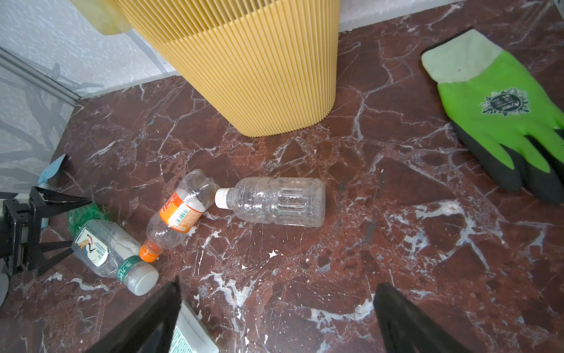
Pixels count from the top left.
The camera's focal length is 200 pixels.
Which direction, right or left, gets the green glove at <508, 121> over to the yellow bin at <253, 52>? left
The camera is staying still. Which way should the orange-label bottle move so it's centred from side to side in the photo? right
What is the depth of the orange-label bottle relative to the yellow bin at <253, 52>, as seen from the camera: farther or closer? farther
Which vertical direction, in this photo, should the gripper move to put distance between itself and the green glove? down
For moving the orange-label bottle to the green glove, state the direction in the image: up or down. up
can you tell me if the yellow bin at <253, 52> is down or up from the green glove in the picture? up
